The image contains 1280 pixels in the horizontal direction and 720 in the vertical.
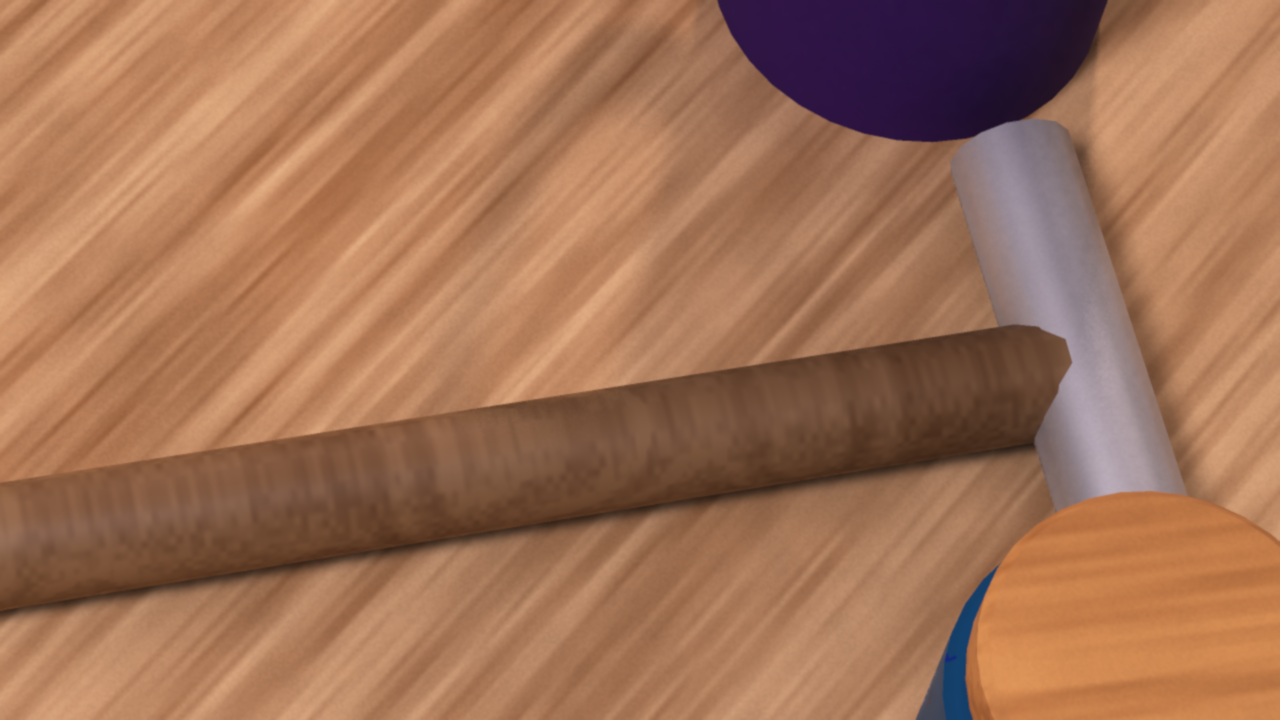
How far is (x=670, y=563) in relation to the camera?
826mm

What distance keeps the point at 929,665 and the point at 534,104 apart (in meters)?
0.153

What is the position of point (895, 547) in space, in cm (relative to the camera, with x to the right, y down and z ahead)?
(5.3, 3.9, 83.3)

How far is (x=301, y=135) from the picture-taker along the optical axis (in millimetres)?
865

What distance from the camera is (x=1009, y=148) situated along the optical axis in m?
0.852

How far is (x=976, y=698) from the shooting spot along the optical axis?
2.283 feet

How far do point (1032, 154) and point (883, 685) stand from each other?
119 mm

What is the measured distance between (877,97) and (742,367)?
0.077 metres

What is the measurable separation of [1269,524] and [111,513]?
24.2 centimetres

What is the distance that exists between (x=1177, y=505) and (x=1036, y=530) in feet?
0.085

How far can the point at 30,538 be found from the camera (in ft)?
2.579

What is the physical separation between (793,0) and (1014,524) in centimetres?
12.1

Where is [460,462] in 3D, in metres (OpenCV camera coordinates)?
(-0.036, 0.020, 0.803)

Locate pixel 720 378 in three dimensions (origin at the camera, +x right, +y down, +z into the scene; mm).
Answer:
(16, 4, 821)

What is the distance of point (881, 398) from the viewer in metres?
0.821

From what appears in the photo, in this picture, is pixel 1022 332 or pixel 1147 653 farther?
pixel 1022 332

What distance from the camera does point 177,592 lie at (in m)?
0.811

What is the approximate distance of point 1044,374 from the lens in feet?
2.716

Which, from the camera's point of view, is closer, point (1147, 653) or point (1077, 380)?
point (1147, 653)

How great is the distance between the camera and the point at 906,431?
0.823m
